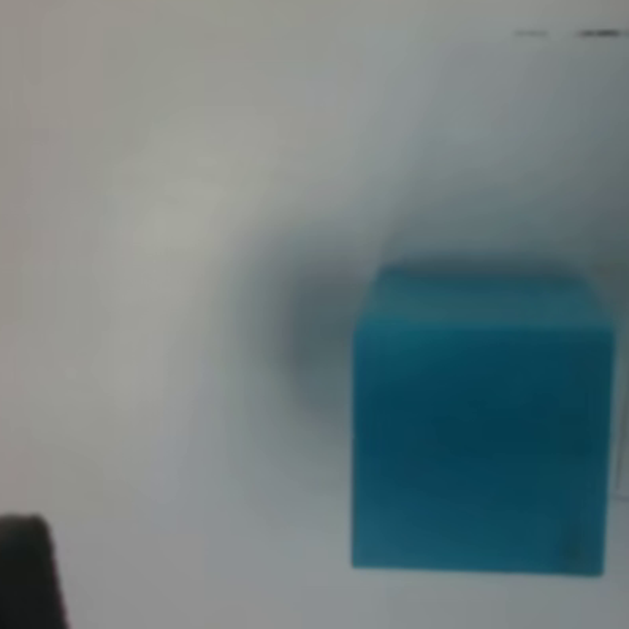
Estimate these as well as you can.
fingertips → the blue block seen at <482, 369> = 3.6 centimeters
